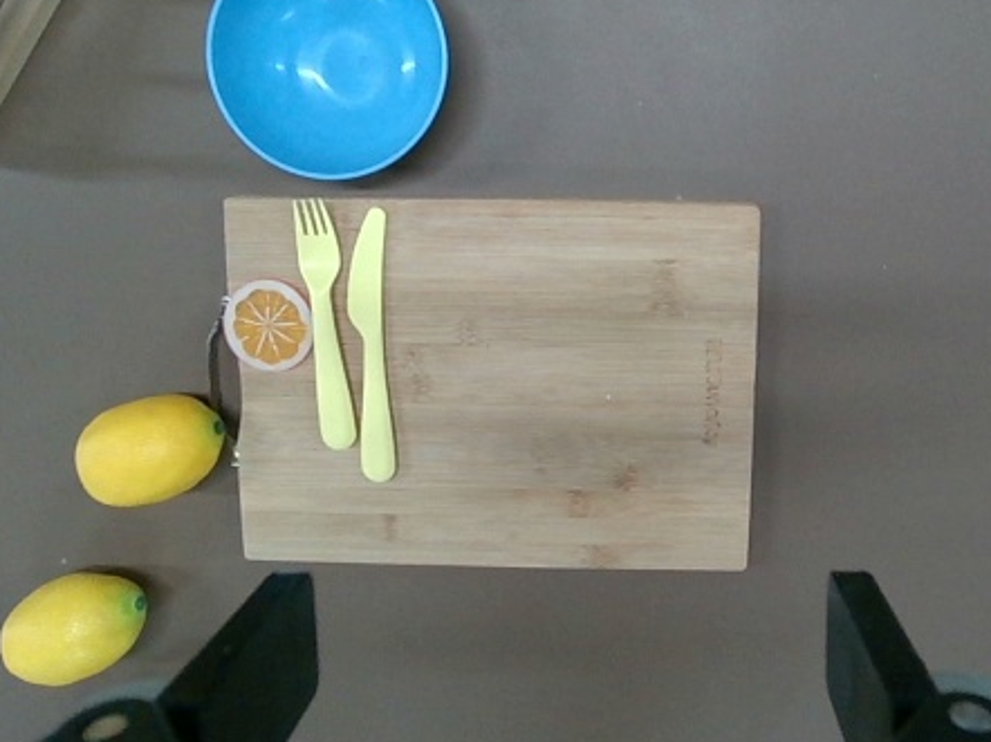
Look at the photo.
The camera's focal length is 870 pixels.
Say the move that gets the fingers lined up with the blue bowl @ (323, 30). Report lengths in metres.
left by 0.171 metres, up by 0.169 metres
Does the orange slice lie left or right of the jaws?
left
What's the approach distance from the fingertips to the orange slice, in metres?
approximately 0.373 metres
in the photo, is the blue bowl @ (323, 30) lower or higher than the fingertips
higher
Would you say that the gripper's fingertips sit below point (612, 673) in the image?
no
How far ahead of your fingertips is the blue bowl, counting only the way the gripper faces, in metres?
approximately 0.366 metres
